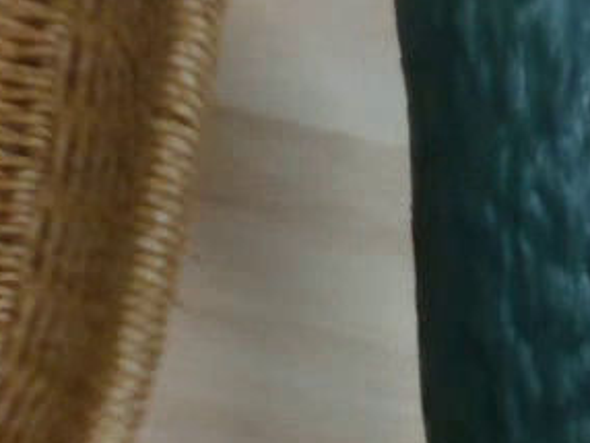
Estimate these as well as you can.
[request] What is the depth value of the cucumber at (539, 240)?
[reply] Maybe 0.143 m.
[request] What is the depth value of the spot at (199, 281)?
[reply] Maybe 0.305 m.
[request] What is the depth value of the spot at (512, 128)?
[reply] Maybe 0.143 m.
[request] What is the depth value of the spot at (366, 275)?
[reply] Maybe 0.303 m.
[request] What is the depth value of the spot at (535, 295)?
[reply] Maybe 0.144 m.
